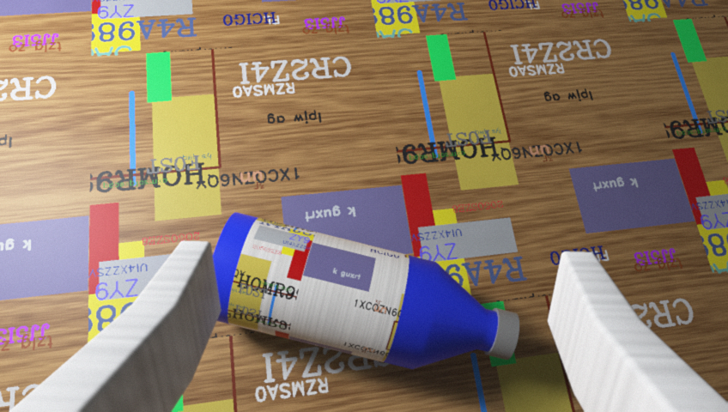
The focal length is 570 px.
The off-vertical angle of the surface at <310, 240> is 48 deg.
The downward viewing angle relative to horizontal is 71 deg.
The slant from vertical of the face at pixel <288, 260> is 80 deg.
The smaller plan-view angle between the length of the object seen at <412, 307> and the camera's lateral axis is 13 deg.
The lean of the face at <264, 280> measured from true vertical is 75 deg.
